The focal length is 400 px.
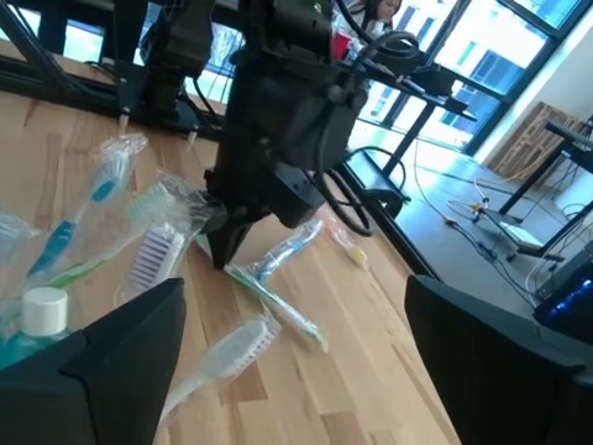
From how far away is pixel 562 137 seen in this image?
3.262 m

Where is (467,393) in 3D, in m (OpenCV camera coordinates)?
(0.034, 0.035, 0.083)

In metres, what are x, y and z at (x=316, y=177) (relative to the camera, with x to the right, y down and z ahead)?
(0.016, -0.037, 0.331)

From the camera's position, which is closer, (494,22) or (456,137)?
(494,22)

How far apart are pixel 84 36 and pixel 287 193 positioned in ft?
2.564

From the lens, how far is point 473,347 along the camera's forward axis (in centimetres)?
8.1

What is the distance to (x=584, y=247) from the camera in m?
2.830

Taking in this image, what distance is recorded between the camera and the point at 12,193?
37.4cm

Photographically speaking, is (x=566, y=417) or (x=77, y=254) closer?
(x=566, y=417)

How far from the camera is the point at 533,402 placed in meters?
0.067

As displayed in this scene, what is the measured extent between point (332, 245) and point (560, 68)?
16.821 feet

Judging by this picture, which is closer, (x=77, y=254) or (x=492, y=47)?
(x=77, y=254)

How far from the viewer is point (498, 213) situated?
378.7 centimetres

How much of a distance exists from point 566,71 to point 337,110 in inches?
210.51

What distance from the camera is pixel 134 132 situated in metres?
0.568

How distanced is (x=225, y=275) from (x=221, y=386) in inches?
5.18

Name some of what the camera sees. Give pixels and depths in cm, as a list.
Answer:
- brush (282,308): 41.8 cm

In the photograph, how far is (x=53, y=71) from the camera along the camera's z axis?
0.516 m
